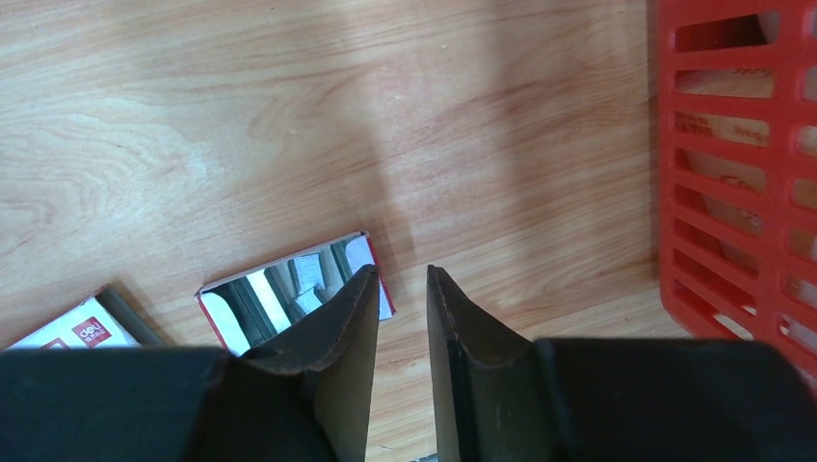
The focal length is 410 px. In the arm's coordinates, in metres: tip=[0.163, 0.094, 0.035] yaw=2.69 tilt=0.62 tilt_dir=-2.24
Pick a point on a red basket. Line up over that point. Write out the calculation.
Red basket: at (724, 297)
Going straight down, the gripper lands at: (381, 253)
Gap right in the image ≈ 0.120 m
Gap up in the image ≈ -0.007 m
Image right, in the arm's axes = (cos(yaw), sin(yaw)) = (cos(2.69), sin(2.69)) = (-0.900, 0.436)
Image up, in the arm's axes = (-sin(yaw), cos(yaw)) = (-0.436, -0.900)
Move = gap right · image right + gap up · image up = 0.120 · (-0.900, 0.436) + (-0.007) · (-0.436, -0.900) = (-0.105, 0.059) m
Goal = tip + move = (0.163, 0.094) + (-0.105, 0.059) = (0.058, 0.153) m
Distance to move = √((-0.105)² + 0.059²) = 0.120 m
Lined up before the move (within 0.02 m)? 0.120 ≥ 0.02, so no
